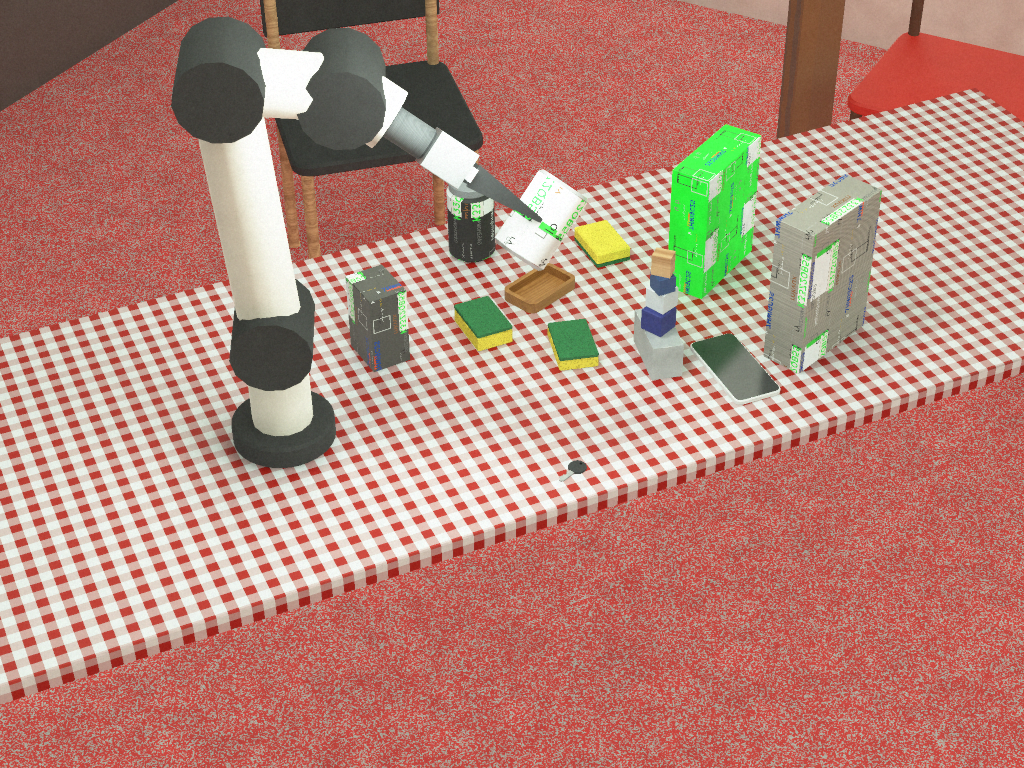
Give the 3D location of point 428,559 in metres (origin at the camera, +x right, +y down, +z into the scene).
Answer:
(-0.107, 0.225, 2.265)

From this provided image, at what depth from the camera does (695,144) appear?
15.985ft

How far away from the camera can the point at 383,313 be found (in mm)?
2496

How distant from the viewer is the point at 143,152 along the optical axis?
15.976 feet

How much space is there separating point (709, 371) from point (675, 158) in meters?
2.362

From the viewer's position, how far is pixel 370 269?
99.79 inches

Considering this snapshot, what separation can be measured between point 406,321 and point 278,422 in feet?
0.876

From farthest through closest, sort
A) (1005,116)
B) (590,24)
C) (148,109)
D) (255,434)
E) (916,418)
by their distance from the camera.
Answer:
1. (590,24)
2. (148,109)
3. (916,418)
4. (1005,116)
5. (255,434)

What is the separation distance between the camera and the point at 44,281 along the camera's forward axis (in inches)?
172.44

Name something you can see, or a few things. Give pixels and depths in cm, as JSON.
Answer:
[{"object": "jar", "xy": [470, 224], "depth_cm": 271.8}]

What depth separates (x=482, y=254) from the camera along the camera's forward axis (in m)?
2.757

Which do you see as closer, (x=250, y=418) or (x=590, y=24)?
(x=250, y=418)

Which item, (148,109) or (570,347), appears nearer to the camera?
(570,347)

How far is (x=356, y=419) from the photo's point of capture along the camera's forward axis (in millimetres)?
2464

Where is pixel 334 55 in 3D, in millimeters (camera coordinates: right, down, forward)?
(-214, -396, 2132)

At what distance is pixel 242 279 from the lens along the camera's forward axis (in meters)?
2.228

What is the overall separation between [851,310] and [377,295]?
2.260 feet

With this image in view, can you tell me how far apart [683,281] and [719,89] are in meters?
2.553
